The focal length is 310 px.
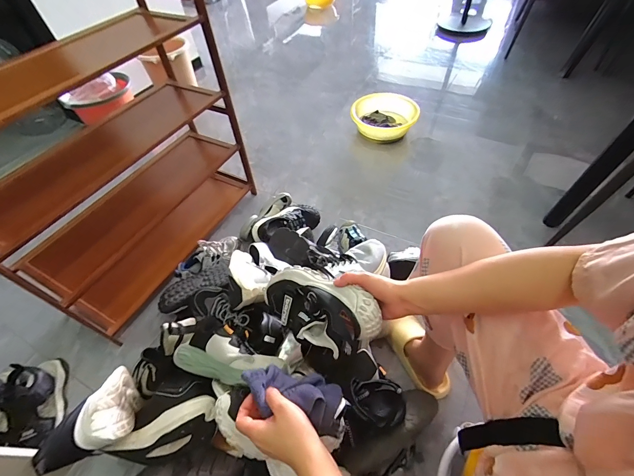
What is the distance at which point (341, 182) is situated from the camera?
1.25 m

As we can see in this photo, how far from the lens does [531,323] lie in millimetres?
417

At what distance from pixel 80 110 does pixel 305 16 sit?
1892 millimetres

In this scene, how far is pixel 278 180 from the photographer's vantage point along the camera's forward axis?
118.5 centimetres

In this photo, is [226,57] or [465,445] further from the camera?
[226,57]

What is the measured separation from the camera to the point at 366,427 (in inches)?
24.66

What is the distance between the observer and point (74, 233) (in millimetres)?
839

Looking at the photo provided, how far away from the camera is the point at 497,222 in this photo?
1.05 meters

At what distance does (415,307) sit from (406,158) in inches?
38.28

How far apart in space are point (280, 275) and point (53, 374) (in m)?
0.70

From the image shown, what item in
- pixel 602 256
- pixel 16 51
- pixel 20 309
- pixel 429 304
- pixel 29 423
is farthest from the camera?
pixel 16 51

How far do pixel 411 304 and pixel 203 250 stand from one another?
0.67 metres

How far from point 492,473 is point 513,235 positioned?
31.97 inches

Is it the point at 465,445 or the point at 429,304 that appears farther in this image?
the point at 465,445

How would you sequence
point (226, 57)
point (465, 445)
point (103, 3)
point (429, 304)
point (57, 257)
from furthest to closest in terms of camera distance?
point (226, 57) > point (103, 3) > point (57, 257) > point (465, 445) > point (429, 304)

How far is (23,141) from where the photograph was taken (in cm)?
144.7

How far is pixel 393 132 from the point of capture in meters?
1.24

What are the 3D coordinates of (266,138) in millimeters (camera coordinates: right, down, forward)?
(-222, -439, 1354)

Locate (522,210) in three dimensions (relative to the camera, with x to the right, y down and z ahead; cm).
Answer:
(70.5, -9.5, 104.9)

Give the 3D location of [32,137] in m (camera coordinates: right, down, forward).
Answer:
(-1.363, -0.481, 1.467)

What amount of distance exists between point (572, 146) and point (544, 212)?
0.45m

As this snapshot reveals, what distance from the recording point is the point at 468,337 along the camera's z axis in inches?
18.39
